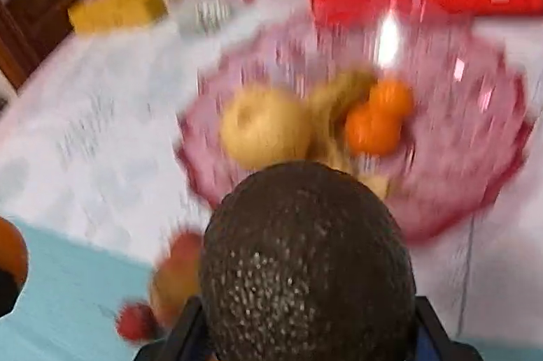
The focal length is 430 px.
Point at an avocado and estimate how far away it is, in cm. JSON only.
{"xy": [306, 313], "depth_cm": 8.4}
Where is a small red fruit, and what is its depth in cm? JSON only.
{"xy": [136, 322], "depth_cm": 28.2}
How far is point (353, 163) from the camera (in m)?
0.35
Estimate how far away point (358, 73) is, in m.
0.38
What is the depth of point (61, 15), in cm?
129.9
